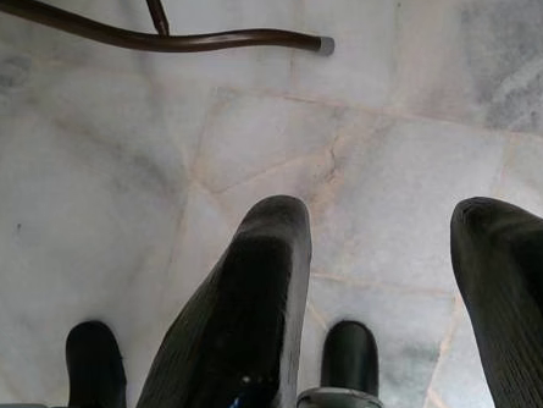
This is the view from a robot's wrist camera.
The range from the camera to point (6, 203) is 76.4 centimeters.
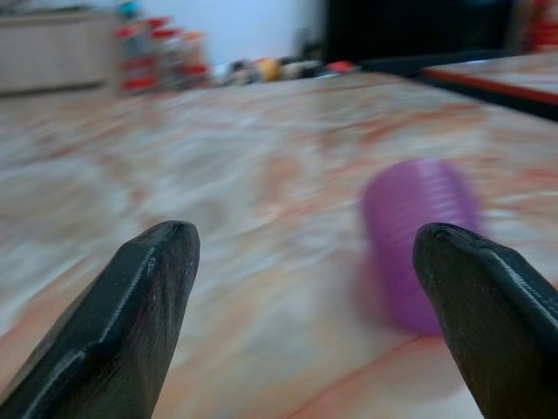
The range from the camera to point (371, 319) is 20.3 centimeters.
